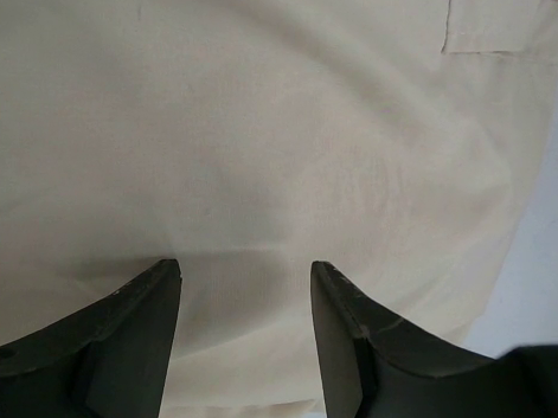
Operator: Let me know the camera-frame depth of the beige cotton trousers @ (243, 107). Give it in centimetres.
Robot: 14.7 cm
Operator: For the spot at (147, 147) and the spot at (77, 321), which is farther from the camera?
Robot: the spot at (147, 147)
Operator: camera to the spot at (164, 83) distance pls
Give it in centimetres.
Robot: 13.1 cm
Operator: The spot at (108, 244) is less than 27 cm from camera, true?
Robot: yes
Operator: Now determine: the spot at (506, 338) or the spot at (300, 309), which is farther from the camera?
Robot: the spot at (506, 338)
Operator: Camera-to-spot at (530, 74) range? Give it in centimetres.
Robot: 23.6 cm
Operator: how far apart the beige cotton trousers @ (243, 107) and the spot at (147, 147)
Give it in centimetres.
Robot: 3.3 cm
